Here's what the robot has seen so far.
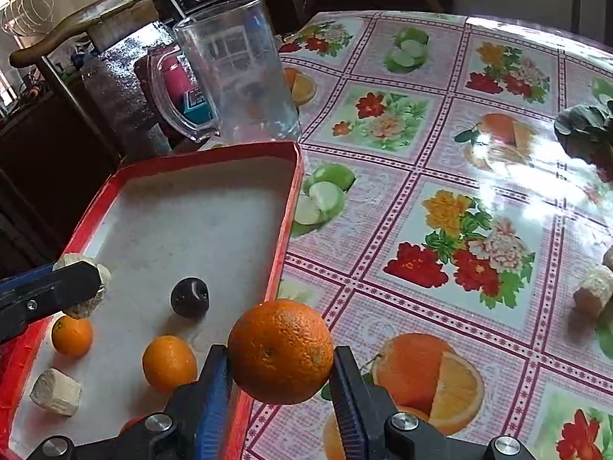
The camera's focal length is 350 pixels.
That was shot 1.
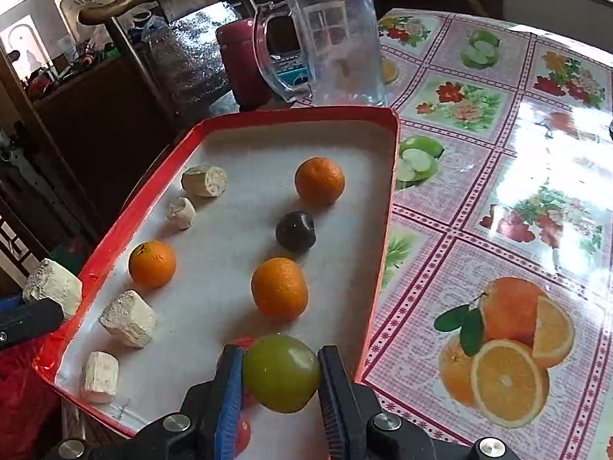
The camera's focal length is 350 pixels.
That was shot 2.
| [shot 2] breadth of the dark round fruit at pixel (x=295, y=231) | 2.7 centimetres. |
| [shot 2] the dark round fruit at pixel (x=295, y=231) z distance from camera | 22.3 centimetres. |
